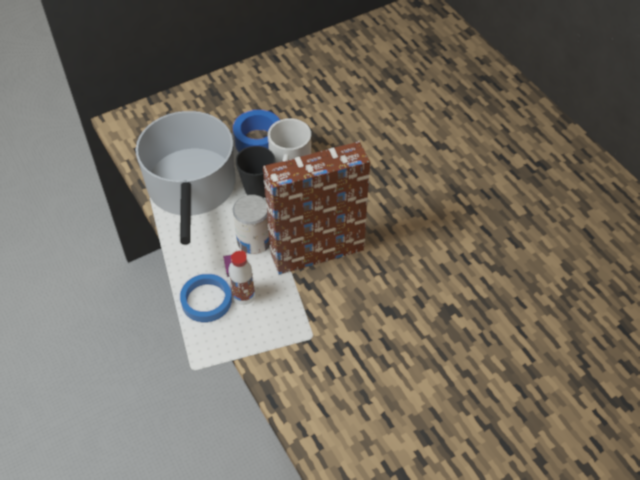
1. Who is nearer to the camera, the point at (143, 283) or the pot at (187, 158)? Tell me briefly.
The pot at (187, 158) is closer.
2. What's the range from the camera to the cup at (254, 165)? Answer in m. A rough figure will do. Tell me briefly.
Maybe 1.8 meters.
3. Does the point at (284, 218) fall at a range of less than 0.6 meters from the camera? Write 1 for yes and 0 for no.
0
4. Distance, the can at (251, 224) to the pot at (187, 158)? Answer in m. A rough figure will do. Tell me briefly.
About 0.3 meters.
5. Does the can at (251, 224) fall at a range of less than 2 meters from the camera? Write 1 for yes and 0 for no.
1
